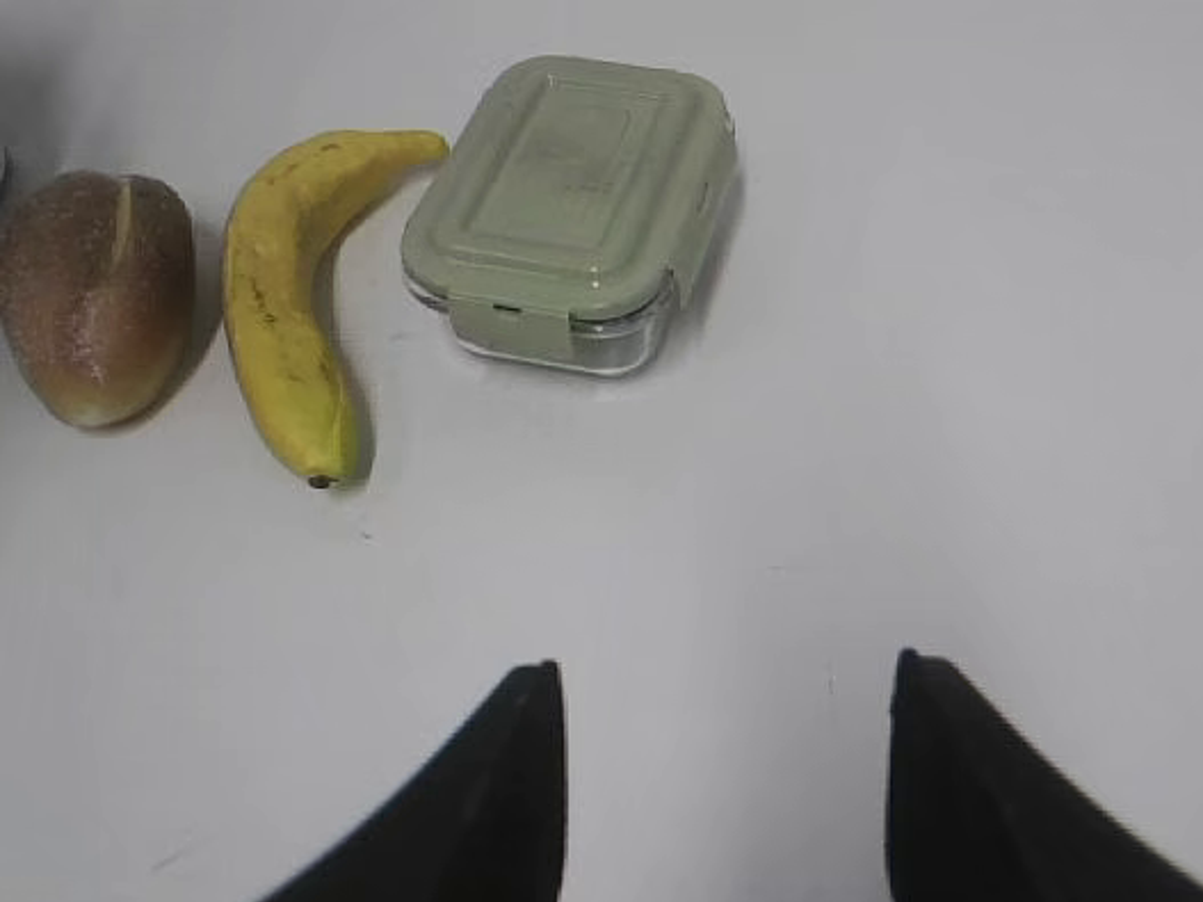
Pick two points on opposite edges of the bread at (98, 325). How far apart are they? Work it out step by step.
Physical size ~ 9.9 cm
Edge pixels: (98, 172), (98, 428)
Size in the image = 428 - 172 = 256 px
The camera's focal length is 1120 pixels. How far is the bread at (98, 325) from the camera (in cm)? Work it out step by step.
Distance from the camera = focal length * physical size / size in the image = 1120 * 9.9 / 256 = 43.3 cm
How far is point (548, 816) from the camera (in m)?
0.11
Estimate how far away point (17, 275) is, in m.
0.41
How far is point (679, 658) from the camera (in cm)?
38.3
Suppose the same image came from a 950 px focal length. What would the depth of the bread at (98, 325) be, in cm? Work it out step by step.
Distance from the camera = focal length * physical size / size in the image = 950 * 9.9 / 256 = 36.7 cm
